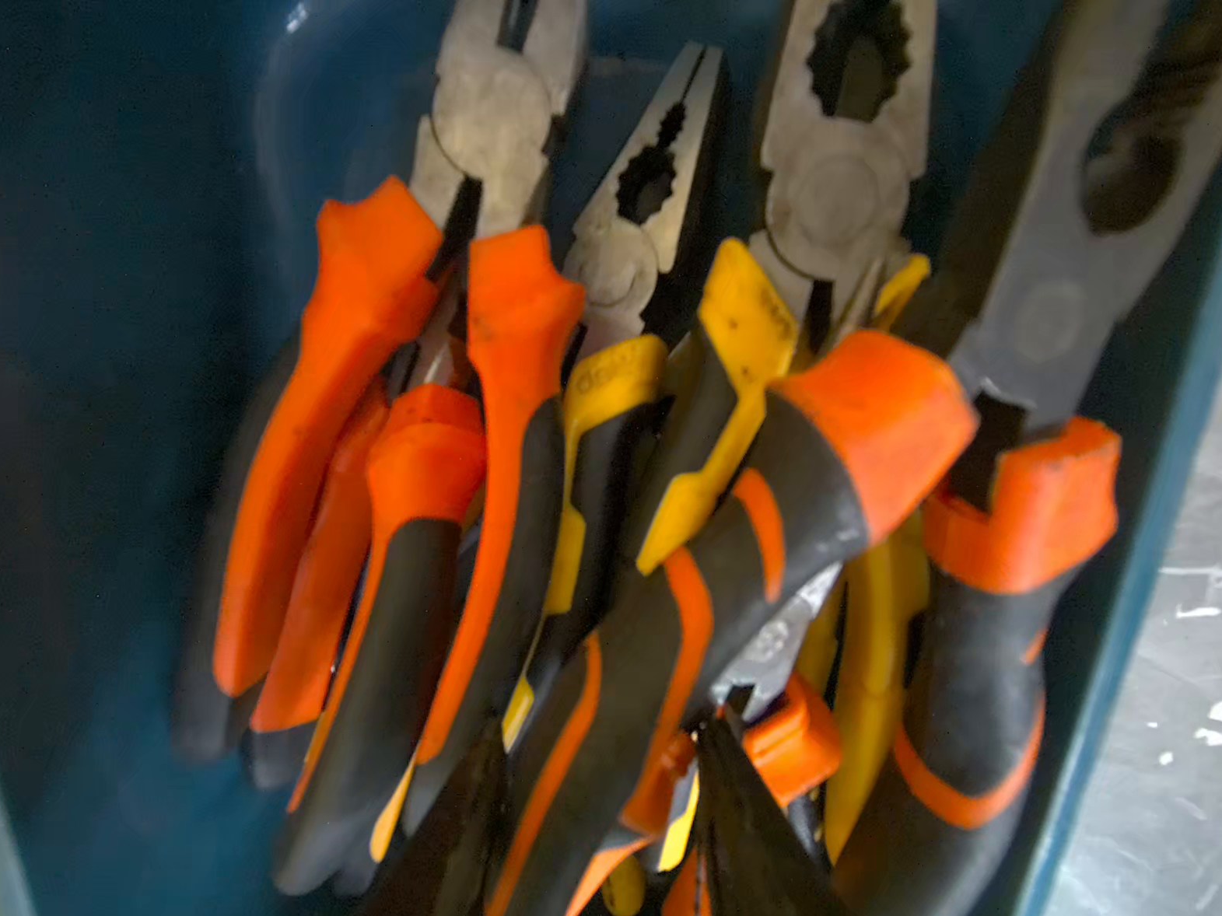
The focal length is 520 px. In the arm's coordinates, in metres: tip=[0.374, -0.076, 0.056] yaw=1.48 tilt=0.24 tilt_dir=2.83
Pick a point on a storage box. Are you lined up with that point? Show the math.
Storage box: at (5, 363)
Spot straight below the gripper: (595, 746)
Gap right in the image ~ -0.078 m
Gap up in the image ~ 0.065 m
Image right, in the arm's axes = (cos(yaw), sin(yaw)) = (cos(1.48), sin(1.48)) = (0.091, 0.996)
Image up, in the arm's axes = (-sin(yaw), cos(yaw)) = (-0.996, 0.091)
Move = gap right * image right + gap up * image up = -0.078 * (0.091, 0.996) + 0.065 * (-0.996, 0.091) = (-0.072, -0.072) m
Goal = tip + move = (0.374, -0.076) + (-0.072, -0.072) = (0.302, -0.148) m
Distance to move = sqrt((-0.072)**2 + (-0.072)**2) = 0.102 m
Lined up (within 0.02 m)? 0.102 >= 0.02, so no
